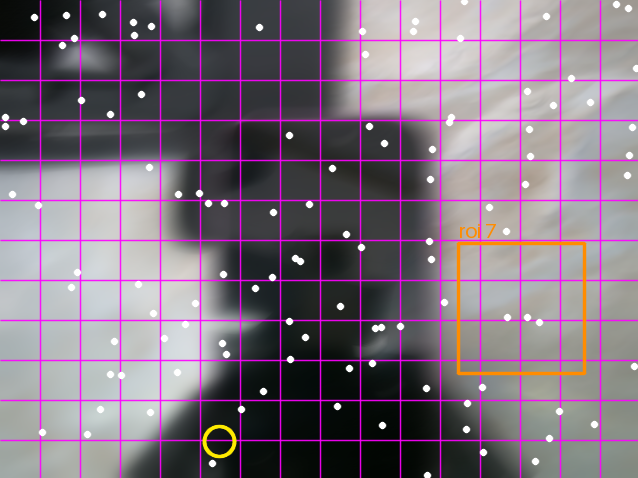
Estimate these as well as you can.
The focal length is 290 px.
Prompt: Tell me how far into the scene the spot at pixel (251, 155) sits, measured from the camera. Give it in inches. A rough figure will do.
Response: 4 inches

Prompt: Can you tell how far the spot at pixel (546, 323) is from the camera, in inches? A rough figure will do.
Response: 3 inches

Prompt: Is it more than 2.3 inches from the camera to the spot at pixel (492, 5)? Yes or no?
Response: Yes

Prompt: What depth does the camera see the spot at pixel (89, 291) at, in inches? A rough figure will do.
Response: 6 inches

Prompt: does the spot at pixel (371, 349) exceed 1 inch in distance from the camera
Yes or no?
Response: Yes

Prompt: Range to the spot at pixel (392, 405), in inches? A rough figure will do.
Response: 3 inches

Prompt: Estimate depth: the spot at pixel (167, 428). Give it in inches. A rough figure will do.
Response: 3 inches

